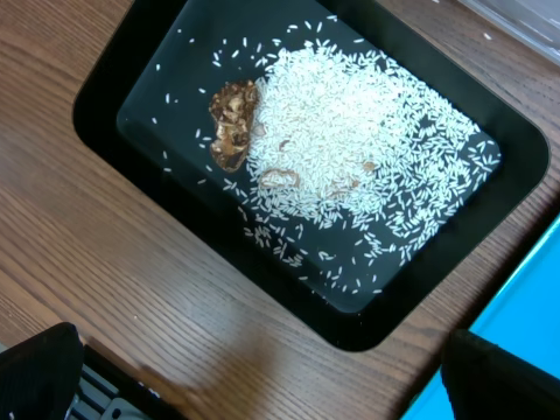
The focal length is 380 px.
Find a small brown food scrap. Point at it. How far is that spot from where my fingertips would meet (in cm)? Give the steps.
Where the fingertips would meet: at (260, 345), depth ≈ 9.5 cm
Small brown food scrap: at (235, 100), depth ≈ 25.4 cm
Ahead = object depth - fingertip depth = 25.4 - 9.5 = 15.9 cm
Right of the fingertips ≈ -1.8 cm
Down from the fingertips ≈ -10.8 cm
Total distance = sqrt(ahead^2 + right^2 + down^2) = sqrt(15.9^2 + (-1.8)^2 + (-10.8)^2) = 19.3 cm
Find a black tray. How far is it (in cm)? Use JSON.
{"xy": [354, 320], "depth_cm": 28.9}
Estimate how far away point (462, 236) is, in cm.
25.0
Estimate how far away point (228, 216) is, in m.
0.297
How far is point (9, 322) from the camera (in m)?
0.353
